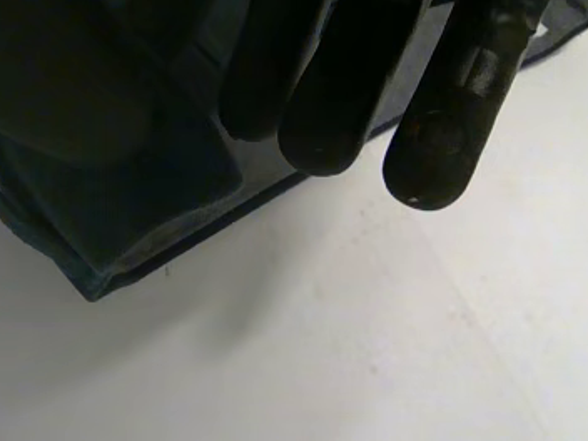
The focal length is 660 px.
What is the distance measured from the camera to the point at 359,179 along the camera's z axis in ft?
0.787

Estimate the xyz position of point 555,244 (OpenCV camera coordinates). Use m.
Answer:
(0.110, 0.010, 0.293)

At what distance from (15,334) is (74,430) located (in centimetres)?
2.6

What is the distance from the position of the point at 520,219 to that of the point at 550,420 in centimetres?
8.1

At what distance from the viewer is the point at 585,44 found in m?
0.389

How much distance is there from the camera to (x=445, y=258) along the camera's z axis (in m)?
0.249

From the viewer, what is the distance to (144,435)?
0.528 ft

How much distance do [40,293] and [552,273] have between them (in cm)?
21.0

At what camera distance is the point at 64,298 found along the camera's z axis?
16.1 centimetres

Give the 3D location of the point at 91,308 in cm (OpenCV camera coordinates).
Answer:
(-5.2, 2.2, 16.4)

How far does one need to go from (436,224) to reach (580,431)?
9.1cm

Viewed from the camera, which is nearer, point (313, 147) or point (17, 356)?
point (313, 147)

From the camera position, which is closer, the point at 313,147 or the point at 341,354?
the point at 313,147

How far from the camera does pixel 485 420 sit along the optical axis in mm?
229

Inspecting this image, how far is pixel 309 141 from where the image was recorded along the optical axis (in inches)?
4.84

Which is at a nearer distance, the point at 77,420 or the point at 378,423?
the point at 77,420

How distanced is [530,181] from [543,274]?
4.5 centimetres

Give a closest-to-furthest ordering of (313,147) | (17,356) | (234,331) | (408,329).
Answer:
(313,147), (17,356), (234,331), (408,329)

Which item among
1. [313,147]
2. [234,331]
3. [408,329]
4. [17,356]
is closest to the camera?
[313,147]

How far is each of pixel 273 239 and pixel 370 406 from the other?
58 mm

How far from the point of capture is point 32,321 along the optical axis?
155mm

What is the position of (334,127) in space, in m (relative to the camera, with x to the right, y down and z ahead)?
(0.007, -0.017, 0.123)

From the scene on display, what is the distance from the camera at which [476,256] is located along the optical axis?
25.9cm
